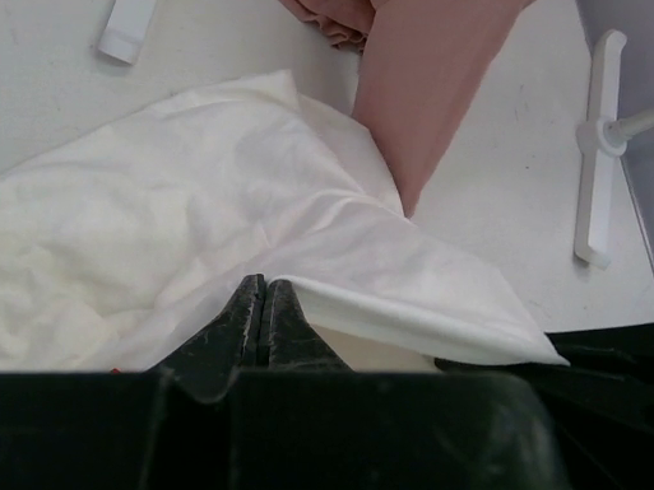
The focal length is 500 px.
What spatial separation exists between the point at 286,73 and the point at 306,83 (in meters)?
0.032

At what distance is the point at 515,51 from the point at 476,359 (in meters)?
0.564

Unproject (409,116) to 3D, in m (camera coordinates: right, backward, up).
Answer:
(0.059, -0.361, 0.092)

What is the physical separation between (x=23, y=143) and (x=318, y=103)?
24.7 cm

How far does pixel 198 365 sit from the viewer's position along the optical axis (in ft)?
0.269

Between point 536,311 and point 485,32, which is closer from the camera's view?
point 485,32

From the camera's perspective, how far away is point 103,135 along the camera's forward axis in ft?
1.210

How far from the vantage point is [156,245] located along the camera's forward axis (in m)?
0.368

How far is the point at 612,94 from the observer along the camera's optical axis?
27.40 inches

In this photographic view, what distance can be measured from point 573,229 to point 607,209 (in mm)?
51

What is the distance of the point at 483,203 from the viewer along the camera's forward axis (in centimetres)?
55.6

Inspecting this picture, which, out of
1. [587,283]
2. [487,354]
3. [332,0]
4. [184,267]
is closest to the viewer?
[487,354]

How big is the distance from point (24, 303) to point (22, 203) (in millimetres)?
70

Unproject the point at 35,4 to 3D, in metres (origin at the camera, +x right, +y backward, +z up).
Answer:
(-0.226, -0.363, 0.187)

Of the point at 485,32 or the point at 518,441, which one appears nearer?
the point at 518,441

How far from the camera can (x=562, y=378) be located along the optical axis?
0.190m

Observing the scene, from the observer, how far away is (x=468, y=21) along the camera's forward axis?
0.307 metres

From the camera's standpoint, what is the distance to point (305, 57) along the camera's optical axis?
48.0cm

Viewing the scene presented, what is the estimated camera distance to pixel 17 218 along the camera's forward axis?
12.90 inches

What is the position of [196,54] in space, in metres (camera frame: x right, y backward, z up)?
(-0.113, -0.424, 0.167)

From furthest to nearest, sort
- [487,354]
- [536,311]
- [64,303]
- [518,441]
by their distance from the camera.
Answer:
[536,311], [64,303], [487,354], [518,441]

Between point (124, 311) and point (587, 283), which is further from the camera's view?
point (587, 283)

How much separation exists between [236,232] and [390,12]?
8.27 inches
